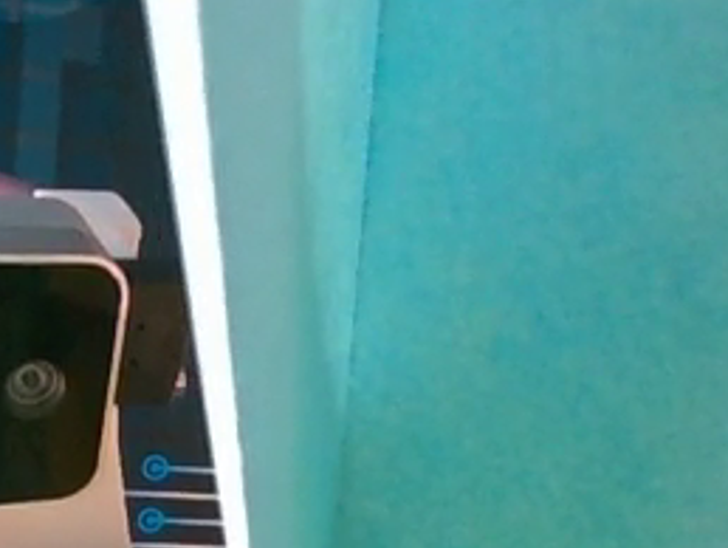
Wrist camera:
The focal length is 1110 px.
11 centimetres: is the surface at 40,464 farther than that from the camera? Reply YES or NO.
YES
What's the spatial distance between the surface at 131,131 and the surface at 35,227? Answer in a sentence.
The distance from the surface at 131,131 to the surface at 35,227 is 55.8 centimetres.
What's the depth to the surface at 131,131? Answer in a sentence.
The distance between the lens and the surface at 131,131 is 69.7 centimetres.
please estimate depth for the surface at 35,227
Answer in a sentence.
Relative to the camera, the surface at 35,227 sits at a depth of 15.3 centimetres.
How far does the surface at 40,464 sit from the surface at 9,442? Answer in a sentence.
A string stretched from the surface at 9,442 to the surface at 40,464 would measure 0.7 centimetres.
